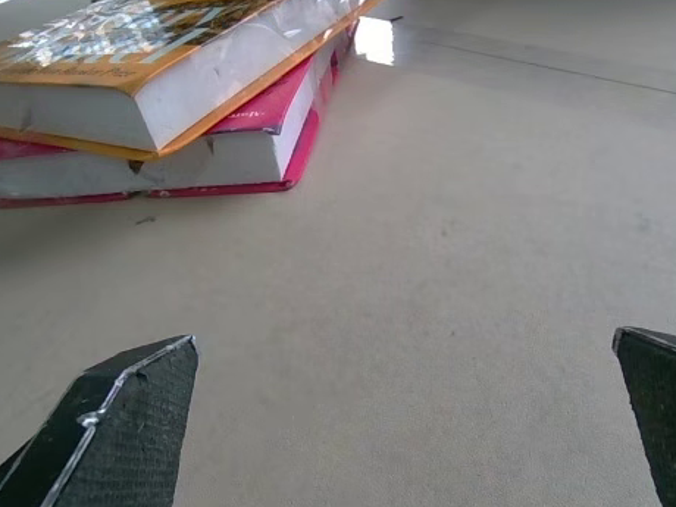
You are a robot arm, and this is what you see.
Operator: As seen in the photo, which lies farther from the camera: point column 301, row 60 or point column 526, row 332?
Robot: Point column 301, row 60
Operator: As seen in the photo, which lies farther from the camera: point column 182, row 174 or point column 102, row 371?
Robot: Point column 182, row 174
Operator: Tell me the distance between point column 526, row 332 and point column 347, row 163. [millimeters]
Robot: Roughly 124 mm
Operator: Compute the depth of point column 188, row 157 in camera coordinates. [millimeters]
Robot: Roughly 253 mm
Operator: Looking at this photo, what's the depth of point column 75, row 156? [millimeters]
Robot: Roughly 263 mm
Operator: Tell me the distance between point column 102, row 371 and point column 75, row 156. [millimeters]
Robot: Roughly 213 mm
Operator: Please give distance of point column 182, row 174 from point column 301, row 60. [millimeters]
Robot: Roughly 84 mm
